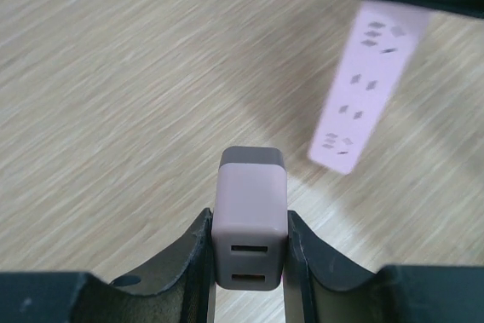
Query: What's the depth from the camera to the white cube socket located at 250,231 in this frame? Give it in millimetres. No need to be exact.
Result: 110
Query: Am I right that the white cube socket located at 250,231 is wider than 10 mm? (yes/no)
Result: Yes.
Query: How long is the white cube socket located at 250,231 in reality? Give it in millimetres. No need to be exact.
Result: 56
